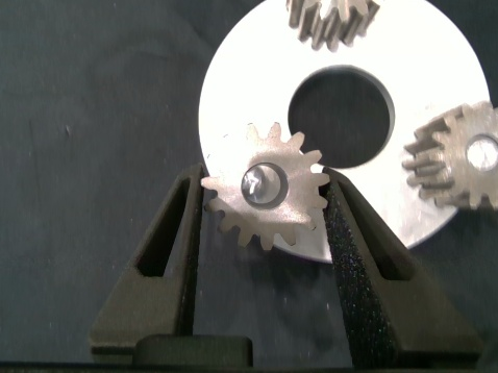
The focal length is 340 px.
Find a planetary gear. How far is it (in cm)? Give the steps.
Pixel: (333, 27)
Opposite edges: (290, 25), (368, 25)
Span in the image = 368 - 290 = 78 px
True span ≈ 3.7 cm
Distance = focal length * true span / span in the image = 340 * 3.7 / 78 = 16.1 cm
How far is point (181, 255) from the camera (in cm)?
8.2
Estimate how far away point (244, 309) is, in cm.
17.3
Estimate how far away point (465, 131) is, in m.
0.134
